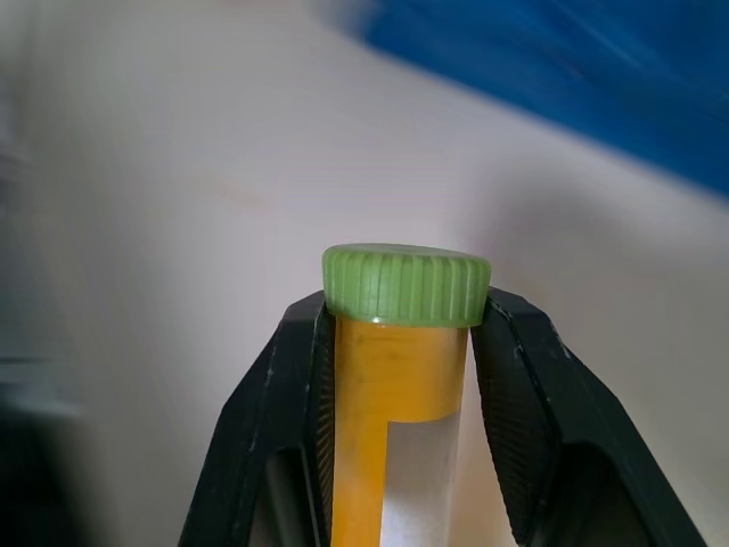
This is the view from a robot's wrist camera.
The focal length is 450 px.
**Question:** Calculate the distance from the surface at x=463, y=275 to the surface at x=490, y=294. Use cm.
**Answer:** Straight-line distance, the surface at x=463, y=275 to the surface at x=490, y=294: 1.5 centimeters.

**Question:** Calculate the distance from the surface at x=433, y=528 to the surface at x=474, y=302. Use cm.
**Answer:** Straight-line distance, the surface at x=433, y=528 to the surface at x=474, y=302: 4.9 centimeters.

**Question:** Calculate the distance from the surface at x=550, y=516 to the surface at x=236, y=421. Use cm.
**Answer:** Straight-line distance, the surface at x=550, y=516 to the surface at x=236, y=421: 4.7 centimeters.

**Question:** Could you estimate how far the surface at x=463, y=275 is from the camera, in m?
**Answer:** The surface at x=463, y=275 sits 0.079 meters from the camera.

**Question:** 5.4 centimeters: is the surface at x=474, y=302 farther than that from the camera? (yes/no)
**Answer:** yes

